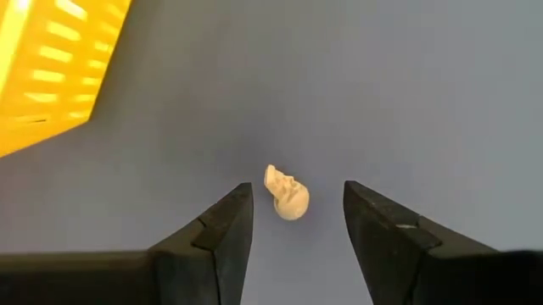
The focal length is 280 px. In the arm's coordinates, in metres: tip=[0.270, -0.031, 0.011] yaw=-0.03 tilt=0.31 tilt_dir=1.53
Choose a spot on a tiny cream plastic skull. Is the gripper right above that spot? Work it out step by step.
Tiny cream plastic skull: pixel (287, 194)
Spot straight below the gripper: (294, 195)
Offset right in the image ≈ -0.003 m
Offset up in the image ≈ 0.001 m
Image right, in the arm's axes = (cos(yaw), sin(yaw)) = (cos(-0.03), sin(-0.03)) = (1.000, -0.030)
Image up, in the arm's axes = (-sin(yaw), cos(yaw)) = (0.030, 1.000)
Move = offset right × image right + offset up × image up = -0.003 × (1.000, -0.030) + 0.001 × (0.030, 1.000) = (-0.003, 0.001) m
Goal = tip + move = (0.270, -0.031) + (-0.003, 0.001) = (0.267, -0.030) m
Distance to move = √((-0.003)² + 0.001²) = 0.003 m
Lined up (within 0.02 m)? 0.003 < 0.02, so yes
